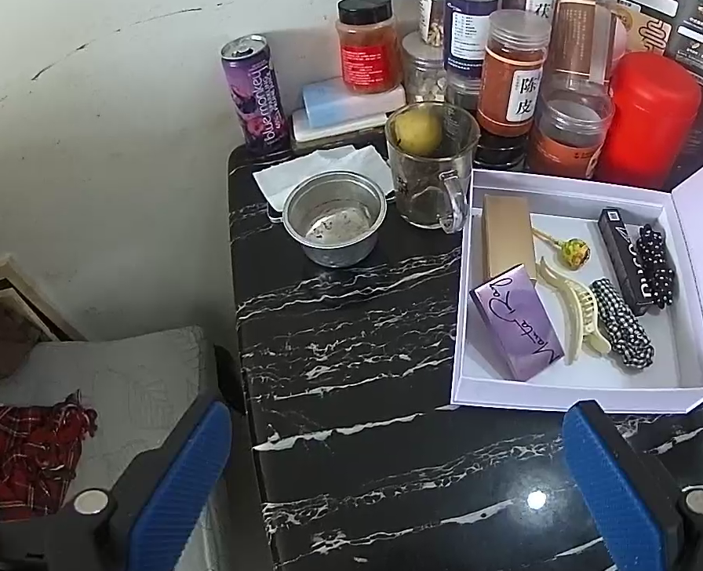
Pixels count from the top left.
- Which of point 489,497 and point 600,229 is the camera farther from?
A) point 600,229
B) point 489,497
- A
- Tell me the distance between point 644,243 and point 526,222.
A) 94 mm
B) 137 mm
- B
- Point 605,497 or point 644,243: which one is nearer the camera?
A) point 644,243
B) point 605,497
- B
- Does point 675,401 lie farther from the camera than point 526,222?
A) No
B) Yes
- A
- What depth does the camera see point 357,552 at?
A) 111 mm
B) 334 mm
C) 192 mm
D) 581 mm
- B
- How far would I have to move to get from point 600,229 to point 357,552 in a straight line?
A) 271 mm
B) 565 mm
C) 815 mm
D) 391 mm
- D
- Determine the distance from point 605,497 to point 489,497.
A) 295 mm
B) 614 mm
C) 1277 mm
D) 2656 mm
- A
